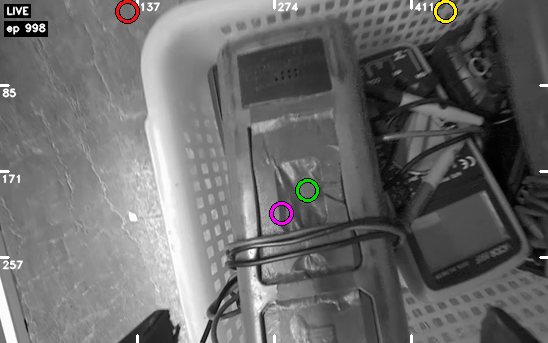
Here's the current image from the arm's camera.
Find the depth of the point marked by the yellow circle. 22.3 centimetres from the camera.
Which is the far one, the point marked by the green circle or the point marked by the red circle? The point marked by the red circle is more distant.
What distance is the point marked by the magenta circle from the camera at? Roughly 16.9 centimetres from the viewpoint.
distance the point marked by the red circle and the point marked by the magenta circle 26.3 centimetres or so.
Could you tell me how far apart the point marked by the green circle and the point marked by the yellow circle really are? They're about 18.1 centimetres apart.
